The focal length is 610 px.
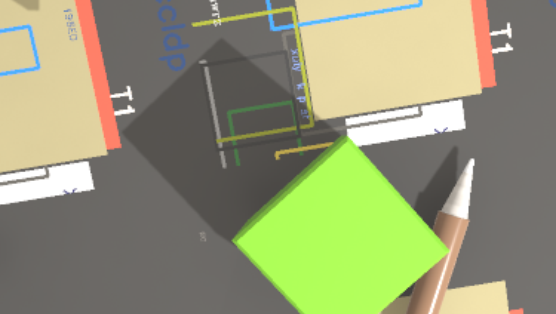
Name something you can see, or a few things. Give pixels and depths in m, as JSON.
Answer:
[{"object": "cube", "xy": [340, 242], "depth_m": 0.204}]

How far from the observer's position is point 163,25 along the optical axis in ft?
0.85

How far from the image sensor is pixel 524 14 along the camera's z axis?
249 millimetres

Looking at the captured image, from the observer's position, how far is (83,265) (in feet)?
0.87

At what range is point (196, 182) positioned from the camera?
260 mm

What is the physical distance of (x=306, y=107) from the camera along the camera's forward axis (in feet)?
0.84
